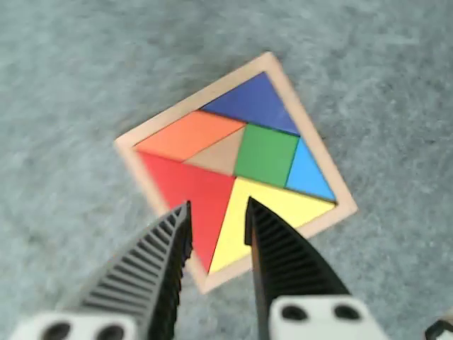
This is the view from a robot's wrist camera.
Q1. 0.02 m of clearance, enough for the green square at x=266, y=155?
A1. no

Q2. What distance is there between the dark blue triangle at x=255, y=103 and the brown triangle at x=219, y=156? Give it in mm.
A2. approximately 43 mm

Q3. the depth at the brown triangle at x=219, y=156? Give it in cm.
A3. approximately 21.4 cm

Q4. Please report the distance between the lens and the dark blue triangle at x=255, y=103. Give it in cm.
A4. approximately 21.3 cm

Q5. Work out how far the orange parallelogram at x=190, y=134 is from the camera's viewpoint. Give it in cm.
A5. approximately 21.4 cm

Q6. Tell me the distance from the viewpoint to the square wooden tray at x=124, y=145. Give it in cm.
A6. approximately 21.6 cm

